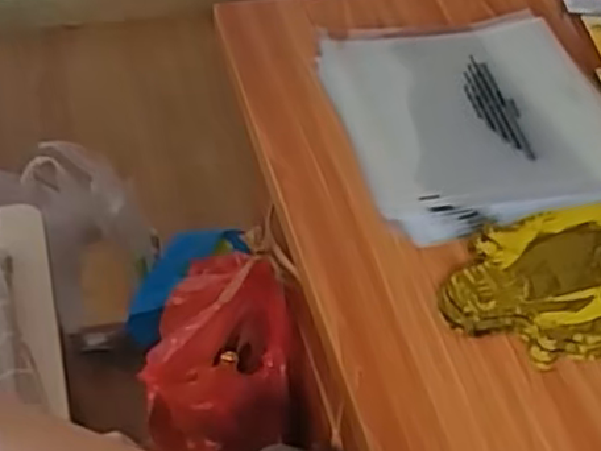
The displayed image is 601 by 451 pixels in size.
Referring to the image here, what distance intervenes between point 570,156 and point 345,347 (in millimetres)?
246

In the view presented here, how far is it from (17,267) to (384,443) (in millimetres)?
620

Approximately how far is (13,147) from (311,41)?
1.371 m

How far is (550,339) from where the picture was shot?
0.530 metres

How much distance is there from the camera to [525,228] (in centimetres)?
59.2

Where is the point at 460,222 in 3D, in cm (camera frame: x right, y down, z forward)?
(11.1, -0.2, 59.1)

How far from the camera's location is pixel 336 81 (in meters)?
0.749

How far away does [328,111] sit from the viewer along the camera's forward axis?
0.665 meters

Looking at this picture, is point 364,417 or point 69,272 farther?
point 69,272

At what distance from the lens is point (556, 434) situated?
0.490 m

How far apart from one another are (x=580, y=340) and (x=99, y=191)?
1037mm

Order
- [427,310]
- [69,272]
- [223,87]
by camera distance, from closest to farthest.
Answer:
[427,310] < [69,272] < [223,87]

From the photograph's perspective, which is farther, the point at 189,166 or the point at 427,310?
the point at 189,166

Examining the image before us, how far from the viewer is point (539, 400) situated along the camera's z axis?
1.654ft

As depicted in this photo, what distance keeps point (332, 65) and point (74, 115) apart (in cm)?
127.2

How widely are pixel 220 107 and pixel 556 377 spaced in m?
1.435

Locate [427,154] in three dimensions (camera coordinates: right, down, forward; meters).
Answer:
(0.121, -0.067, 0.817)

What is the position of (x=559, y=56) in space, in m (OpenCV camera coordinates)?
(0.218, -0.143, 0.722)

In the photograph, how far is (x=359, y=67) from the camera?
738 mm

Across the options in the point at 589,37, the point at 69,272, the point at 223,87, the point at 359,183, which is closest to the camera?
the point at 359,183

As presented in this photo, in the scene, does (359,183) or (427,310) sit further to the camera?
(359,183)

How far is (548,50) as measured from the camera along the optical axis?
0.724 metres

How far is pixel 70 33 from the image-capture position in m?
1.851
